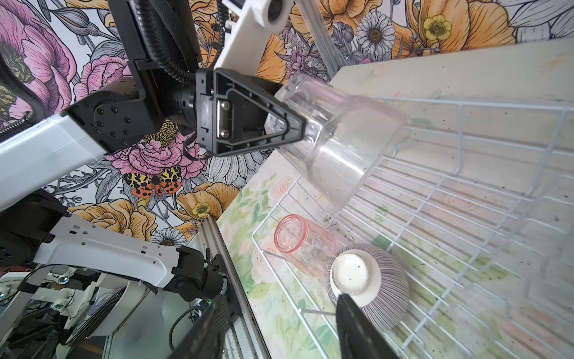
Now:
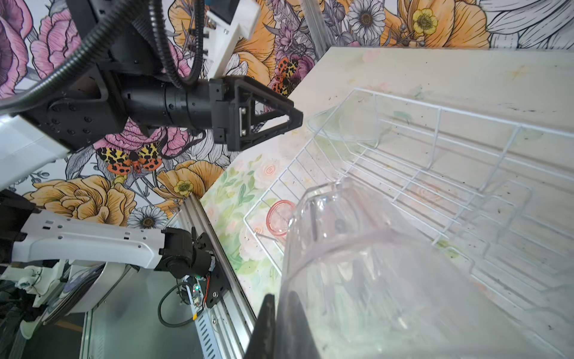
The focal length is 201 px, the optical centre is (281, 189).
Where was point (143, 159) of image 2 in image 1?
[164, 182]
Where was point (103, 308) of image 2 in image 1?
[122, 333]
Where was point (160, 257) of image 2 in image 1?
[172, 275]
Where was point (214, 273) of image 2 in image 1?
[225, 296]
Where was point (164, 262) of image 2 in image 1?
[174, 282]
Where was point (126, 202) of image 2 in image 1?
[148, 224]
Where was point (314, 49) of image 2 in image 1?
[326, 71]
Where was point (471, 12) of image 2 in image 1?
[488, 10]
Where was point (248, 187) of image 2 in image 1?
[262, 206]
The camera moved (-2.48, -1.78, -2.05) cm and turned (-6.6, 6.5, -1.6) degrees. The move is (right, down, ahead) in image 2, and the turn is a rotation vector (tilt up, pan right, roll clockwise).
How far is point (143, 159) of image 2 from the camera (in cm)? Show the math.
In image 1: (164, 182)
Lens distortion: small
Corrected for the turn = (164, 182) rotated by (6.6, -6.5, 1.6) degrees = (130, 153)
Parallax in x = 130 − 143 = -13 px
Pixels from centre = 130 − 281 = -151 px
Depth = (focal length × move right − pixels from centre × move ahead) ÷ parallax = (201 × (-2.48) − (-151) × (-2.05)) ÷ (-13) = (-498.48 − 309.55) ÷ (-13) = -808.03 ÷ (-13) = 62.2 cm
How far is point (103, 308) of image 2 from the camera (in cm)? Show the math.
In image 1: (122, 333)
Lens distortion: small, but non-square pixels can throw off triangulation
Estimated depth ≈ 70.7 cm
